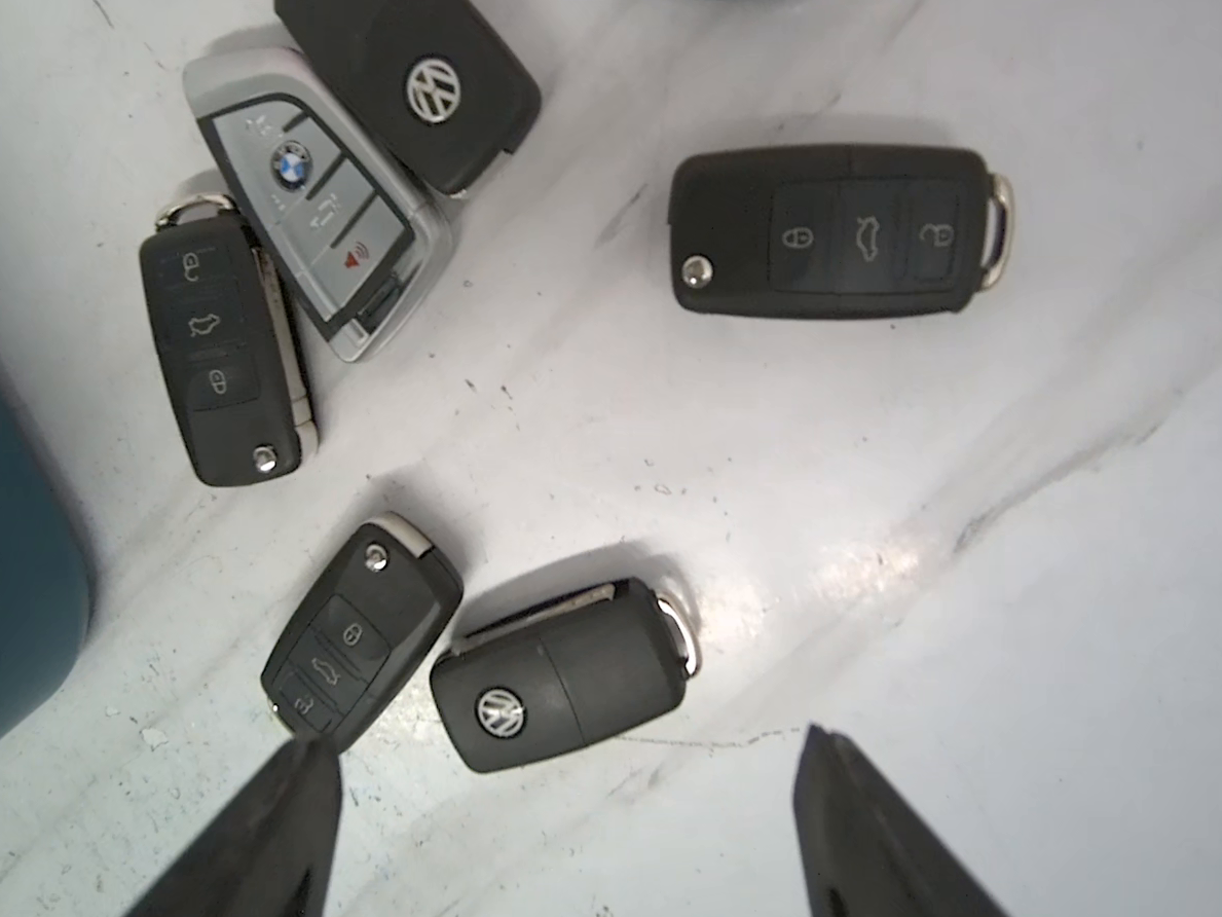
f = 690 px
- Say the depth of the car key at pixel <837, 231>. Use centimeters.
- About 14.2 centimeters.
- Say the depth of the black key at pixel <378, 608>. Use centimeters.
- About 17.4 centimeters.
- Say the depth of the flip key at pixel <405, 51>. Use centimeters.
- About 15.1 centimeters.
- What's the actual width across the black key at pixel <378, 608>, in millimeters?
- About 33 millimeters.
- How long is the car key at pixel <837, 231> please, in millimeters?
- About 73 millimeters.
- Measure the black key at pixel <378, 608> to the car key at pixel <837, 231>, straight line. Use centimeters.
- About 13.6 centimeters.
